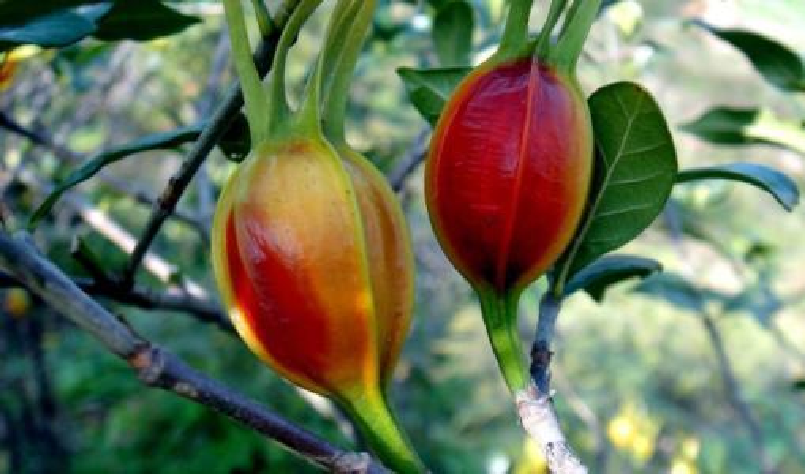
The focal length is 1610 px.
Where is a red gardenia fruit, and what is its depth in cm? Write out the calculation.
Position in the image: (508, 171)
Endpoints: (489, 288), (530, 57)
Span in the image = √((530 − 489)² + (288 − 57)²) = 235 px
True span ≈ 2.6 cm
Distance from the camera = focal length × true span / span in the image = 1610 × 2.6 / 235 = 17.8 cm
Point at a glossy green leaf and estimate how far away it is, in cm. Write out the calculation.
Position in the image: (622, 174)
Endpoints: (560, 286), (646, 90)
Span in the image = √((646 − 560)² + (286 − 90)²) = 214 px
True span ≈ 2.7 cm
Distance from the camera = focal length × true span / span in the image = 1610 × 2.7 / 214 = 20.3 cm
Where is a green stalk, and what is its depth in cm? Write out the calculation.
Position in the image: (505, 335)
Endpoints: (492, 289), (519, 391)
Span in the image = √((519 − 492)² + (391 − 289)²) = 106 px
True span ≈ 1.2 cm
Distance from the camera = focal length × true span / span in the image = 1610 × 1.2 / 106 = 18.2 cm
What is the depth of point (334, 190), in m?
0.17
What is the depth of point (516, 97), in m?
0.18
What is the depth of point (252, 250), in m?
0.17
